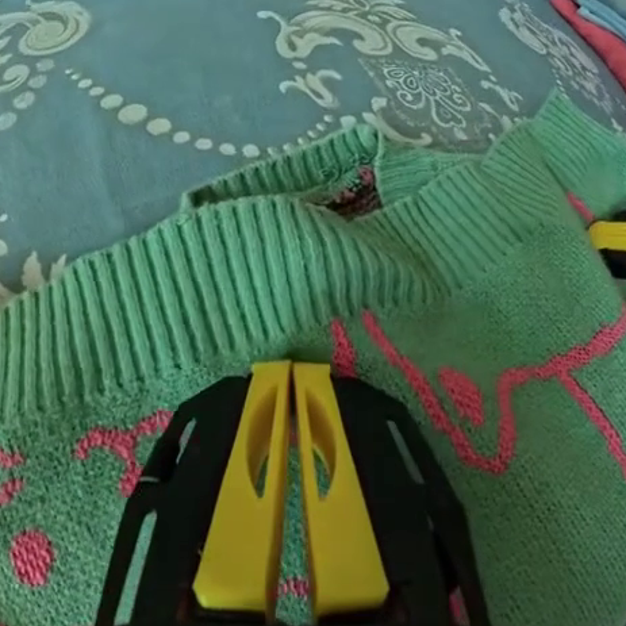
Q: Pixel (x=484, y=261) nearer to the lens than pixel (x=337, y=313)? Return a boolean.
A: false
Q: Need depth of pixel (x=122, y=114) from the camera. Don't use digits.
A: twenty-four centimetres
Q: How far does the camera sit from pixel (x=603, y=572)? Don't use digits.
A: thirteen centimetres
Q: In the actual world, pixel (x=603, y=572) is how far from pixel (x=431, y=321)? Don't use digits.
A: seventeen centimetres
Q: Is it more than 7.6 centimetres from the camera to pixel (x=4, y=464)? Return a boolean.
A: true
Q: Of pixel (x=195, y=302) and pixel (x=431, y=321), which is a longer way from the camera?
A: pixel (x=431, y=321)
